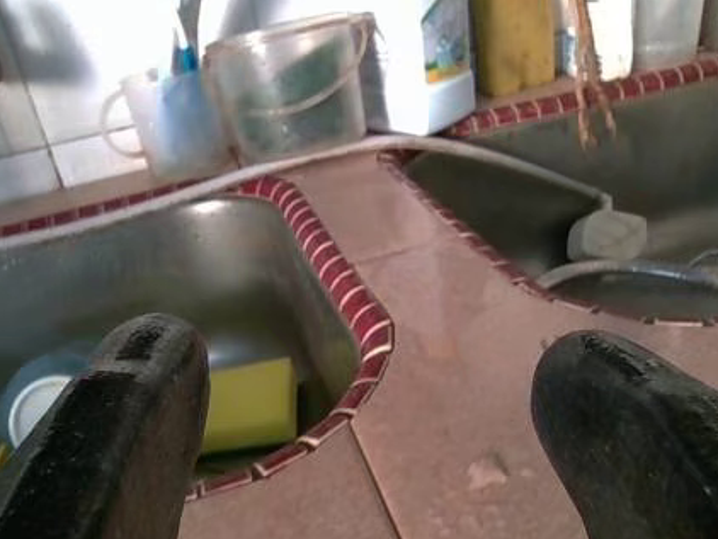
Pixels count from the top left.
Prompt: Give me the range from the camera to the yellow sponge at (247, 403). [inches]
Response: The z-distance from the camera to the yellow sponge at (247, 403) is 19.0 inches.

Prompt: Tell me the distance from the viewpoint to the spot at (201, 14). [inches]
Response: Looking through the camera, the spot at (201, 14) is about 22.0 inches away.

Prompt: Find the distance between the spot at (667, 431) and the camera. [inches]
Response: Measured from the camera, the spot at (667, 431) is 2.9 inches away.

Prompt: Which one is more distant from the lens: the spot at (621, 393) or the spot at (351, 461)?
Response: Comparing the spot at (351, 461) and the spot at (621, 393), the more distant object is the spot at (351, 461).

